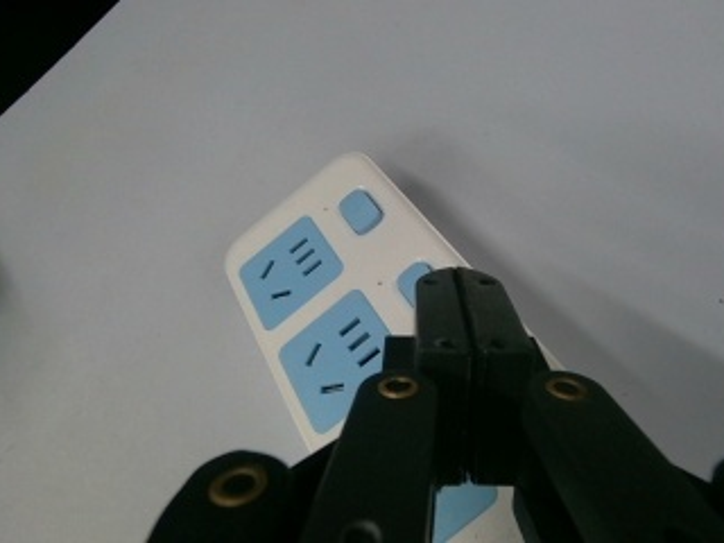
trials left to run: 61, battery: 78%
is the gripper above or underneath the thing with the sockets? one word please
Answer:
above
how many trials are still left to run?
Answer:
there are 61 trials left to run.
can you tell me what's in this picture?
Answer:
a black gripper with closed fingers is held over a white and blue power strip lying on a plain pale surface.
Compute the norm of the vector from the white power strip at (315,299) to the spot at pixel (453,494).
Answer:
roughly 7.8 cm
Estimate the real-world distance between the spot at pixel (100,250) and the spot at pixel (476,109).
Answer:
roughly 22.2 cm
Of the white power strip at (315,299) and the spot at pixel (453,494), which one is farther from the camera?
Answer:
the white power strip at (315,299)
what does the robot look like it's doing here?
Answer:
reaching toward a power strip
